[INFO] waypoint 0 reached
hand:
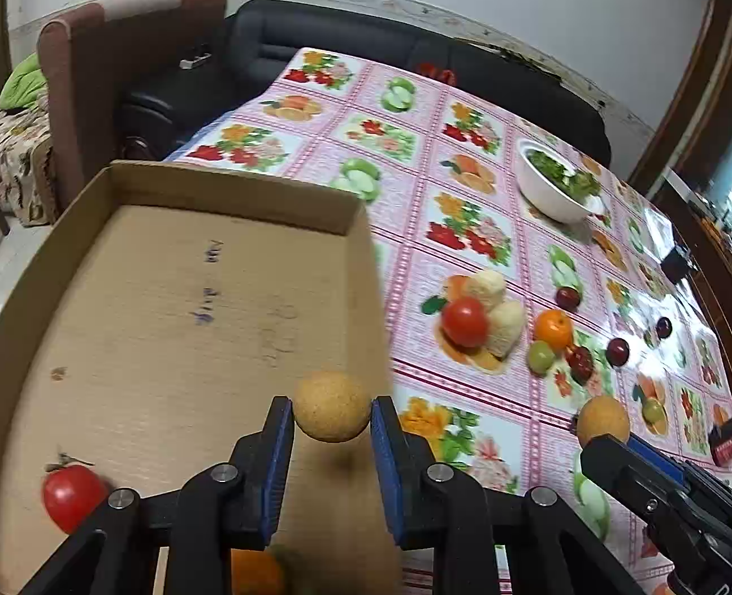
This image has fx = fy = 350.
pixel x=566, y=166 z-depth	426 mm
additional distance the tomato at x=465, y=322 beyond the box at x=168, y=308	42 mm
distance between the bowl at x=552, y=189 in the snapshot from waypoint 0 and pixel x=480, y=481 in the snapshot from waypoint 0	339 mm
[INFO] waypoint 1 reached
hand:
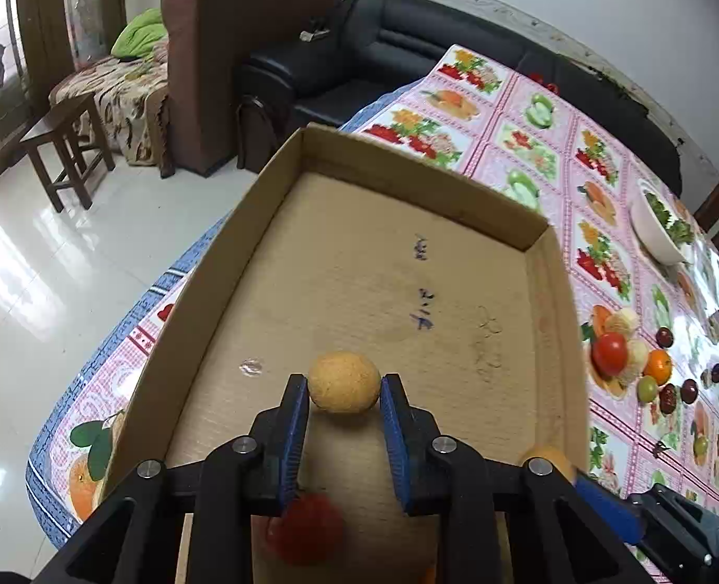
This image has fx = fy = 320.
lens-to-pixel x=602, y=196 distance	360 mm
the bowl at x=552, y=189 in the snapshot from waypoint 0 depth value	364 mm
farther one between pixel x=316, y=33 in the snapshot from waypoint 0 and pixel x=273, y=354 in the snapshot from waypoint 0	pixel x=316, y=33 in the snapshot from waypoint 0
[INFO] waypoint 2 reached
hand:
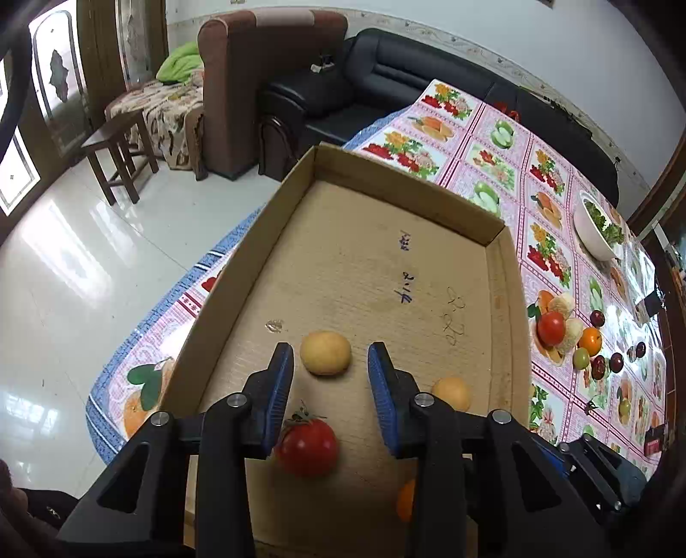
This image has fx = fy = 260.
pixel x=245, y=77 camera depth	882 mm
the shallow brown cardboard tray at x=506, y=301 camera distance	190 mm
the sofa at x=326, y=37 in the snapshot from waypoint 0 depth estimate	1167 mm
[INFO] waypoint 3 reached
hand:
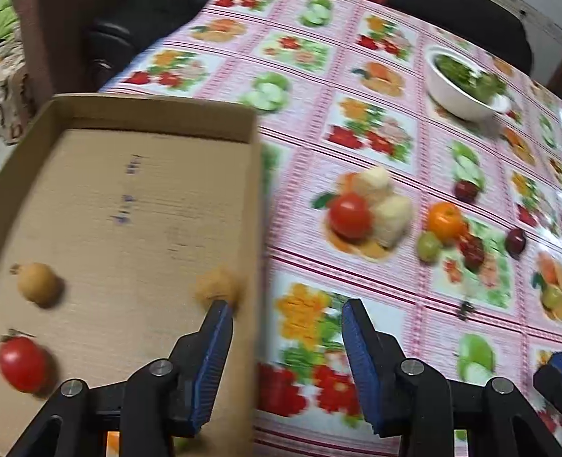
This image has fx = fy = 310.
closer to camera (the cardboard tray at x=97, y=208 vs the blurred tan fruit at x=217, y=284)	the blurred tan fruit
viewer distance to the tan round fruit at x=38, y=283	151 mm
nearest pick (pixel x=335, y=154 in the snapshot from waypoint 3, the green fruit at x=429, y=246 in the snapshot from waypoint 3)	the green fruit at x=429, y=246 in the snapshot from waypoint 3
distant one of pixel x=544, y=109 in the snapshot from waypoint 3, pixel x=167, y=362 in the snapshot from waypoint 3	pixel x=544, y=109 in the snapshot from waypoint 3
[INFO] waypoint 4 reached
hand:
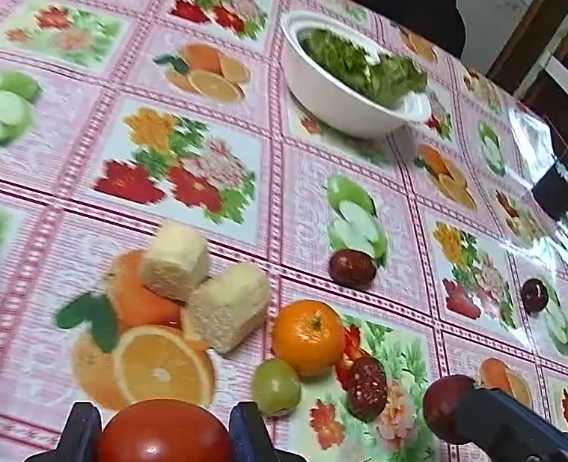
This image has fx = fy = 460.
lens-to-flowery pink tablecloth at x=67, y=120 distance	263 mm
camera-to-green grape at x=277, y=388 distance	192 mm
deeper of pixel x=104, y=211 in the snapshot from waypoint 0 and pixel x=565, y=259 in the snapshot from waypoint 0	pixel x=565, y=259 in the snapshot from waypoint 0
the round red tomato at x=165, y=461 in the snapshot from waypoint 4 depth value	93 mm
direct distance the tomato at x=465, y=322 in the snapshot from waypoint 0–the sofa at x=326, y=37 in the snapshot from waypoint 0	1478 mm
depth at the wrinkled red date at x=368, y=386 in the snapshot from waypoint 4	217 mm
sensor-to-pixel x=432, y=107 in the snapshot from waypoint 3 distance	376 mm
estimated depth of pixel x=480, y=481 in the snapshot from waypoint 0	179 mm
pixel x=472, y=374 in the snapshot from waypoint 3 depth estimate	190 mm
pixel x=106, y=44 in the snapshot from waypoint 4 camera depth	338 mm
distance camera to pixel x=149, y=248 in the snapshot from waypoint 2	1089 mm
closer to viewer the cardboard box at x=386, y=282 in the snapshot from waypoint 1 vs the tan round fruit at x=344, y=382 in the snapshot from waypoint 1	the tan round fruit
